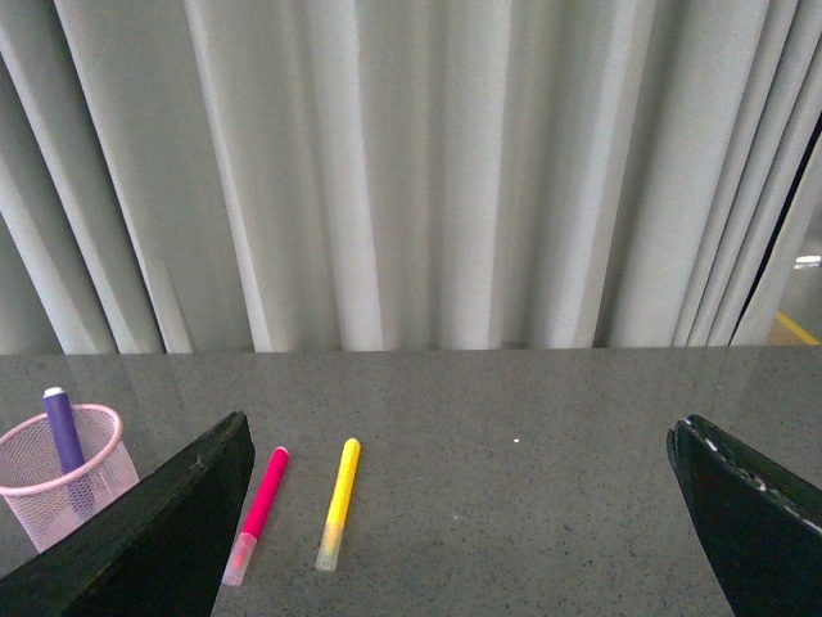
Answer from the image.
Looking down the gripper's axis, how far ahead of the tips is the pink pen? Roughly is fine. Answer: ~8 inches
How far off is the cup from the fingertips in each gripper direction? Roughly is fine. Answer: left: 9 inches, down: 8 inches, forward: 6 inches
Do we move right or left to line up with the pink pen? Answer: left
